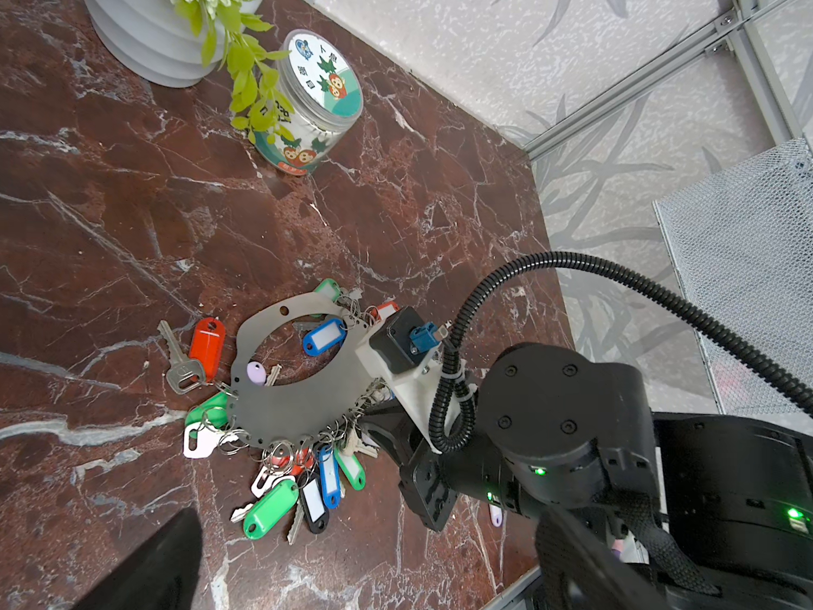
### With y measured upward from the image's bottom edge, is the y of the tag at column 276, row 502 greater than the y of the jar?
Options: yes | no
no

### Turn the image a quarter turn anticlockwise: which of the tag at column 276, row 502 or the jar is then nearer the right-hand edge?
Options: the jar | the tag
the tag

